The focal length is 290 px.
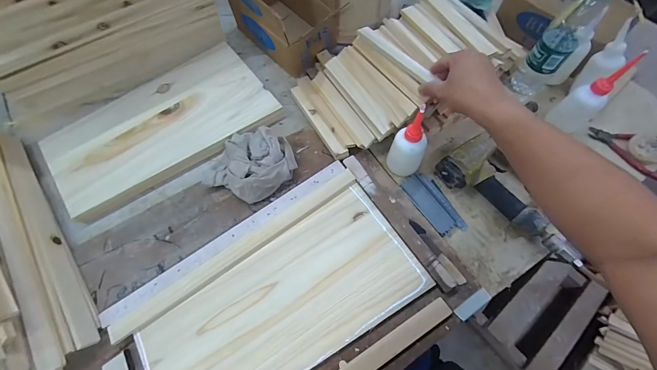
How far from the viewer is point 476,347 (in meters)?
1.036

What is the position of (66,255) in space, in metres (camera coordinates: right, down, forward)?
(-0.438, 0.118, 0.486)

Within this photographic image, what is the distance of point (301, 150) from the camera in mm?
586

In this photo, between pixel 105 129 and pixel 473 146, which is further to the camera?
pixel 105 129

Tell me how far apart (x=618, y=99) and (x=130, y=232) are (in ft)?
3.306

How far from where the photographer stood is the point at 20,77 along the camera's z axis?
53.0 cm

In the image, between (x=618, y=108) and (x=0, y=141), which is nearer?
(x=0, y=141)

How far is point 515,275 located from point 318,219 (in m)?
0.342

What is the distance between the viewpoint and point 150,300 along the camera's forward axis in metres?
0.450

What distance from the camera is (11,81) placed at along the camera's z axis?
524 mm

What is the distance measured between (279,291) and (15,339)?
0.336 metres

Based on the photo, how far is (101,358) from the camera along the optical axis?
1.412ft

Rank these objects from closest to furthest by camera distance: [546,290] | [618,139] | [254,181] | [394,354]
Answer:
[394,354], [254,181], [618,139], [546,290]

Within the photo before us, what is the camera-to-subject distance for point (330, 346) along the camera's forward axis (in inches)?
16.95

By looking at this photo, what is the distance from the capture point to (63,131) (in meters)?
0.565

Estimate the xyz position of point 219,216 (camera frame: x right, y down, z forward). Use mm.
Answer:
(-199, 57, 529)

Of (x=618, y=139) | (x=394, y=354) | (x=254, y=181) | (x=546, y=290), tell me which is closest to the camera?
(x=394, y=354)

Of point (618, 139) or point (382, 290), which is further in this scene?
point (618, 139)

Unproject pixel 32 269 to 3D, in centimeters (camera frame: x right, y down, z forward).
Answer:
(-44.5, 12.8, 43.7)

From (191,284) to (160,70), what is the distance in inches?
19.89

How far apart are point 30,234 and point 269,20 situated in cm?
55.3

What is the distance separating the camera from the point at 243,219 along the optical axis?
52.1cm

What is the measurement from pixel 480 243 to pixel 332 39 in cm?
54.9
